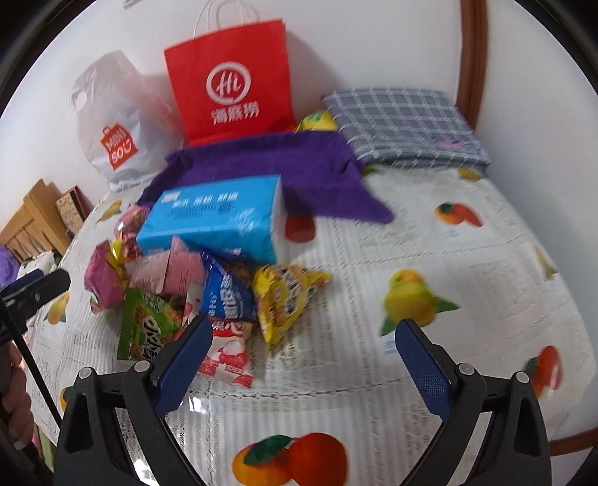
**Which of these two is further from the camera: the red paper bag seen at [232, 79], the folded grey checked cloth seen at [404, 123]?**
the folded grey checked cloth

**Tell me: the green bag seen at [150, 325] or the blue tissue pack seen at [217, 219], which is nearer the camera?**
the green bag

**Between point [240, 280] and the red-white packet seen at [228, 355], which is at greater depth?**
point [240, 280]

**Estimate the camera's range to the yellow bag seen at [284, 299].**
roughly 17 cm

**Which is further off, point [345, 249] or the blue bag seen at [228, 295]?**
point [345, 249]

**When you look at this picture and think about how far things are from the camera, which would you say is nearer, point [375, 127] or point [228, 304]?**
point [228, 304]

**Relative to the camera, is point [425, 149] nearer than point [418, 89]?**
yes

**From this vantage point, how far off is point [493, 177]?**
roughly 43 cm

